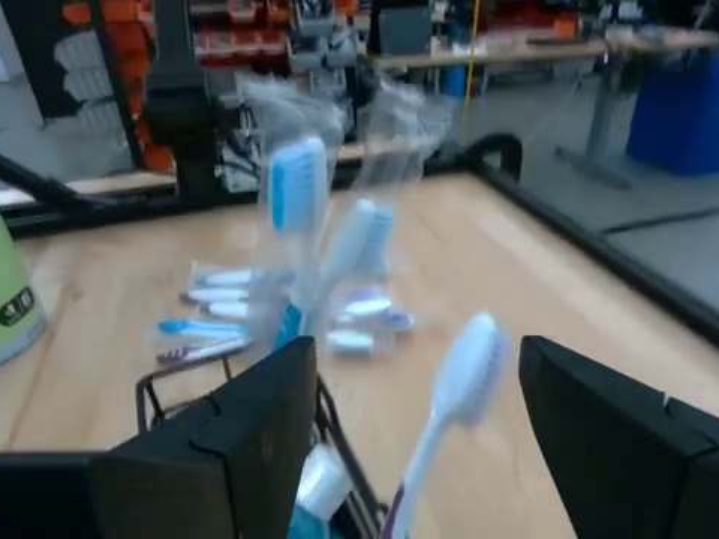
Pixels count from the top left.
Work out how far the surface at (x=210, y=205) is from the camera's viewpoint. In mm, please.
608 mm
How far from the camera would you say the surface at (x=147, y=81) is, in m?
0.535 m
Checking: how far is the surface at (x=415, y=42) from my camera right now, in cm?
209.9 cm
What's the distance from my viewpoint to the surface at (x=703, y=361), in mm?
346 mm
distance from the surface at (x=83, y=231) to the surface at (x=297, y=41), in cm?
166.2 cm
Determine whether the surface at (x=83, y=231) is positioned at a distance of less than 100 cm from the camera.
yep
